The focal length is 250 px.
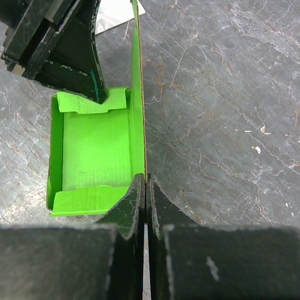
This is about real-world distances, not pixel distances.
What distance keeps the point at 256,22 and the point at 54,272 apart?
1.200 ft

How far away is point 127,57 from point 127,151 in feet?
0.40

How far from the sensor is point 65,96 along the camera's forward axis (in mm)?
259

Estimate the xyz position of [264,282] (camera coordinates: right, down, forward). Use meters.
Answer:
(0.014, 0.016, 0.030)

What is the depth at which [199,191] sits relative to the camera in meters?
0.26

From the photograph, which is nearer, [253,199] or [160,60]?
[253,199]

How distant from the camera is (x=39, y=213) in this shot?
0.831 feet

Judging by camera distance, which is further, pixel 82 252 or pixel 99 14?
pixel 99 14

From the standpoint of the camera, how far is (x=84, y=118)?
0.27 meters

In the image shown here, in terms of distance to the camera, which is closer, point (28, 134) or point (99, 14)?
point (28, 134)

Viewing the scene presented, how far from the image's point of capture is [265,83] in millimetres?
290

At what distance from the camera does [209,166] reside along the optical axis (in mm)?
265

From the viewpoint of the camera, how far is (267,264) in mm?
31

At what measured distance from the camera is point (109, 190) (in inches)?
9.05

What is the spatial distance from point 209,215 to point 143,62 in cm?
19.3

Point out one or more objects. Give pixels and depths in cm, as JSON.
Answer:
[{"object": "paper box", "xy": [97, 151], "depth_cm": 26.4}]

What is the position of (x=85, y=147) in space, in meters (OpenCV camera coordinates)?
(-0.070, -0.003, 0.265)

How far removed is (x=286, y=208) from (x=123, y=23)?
292 millimetres
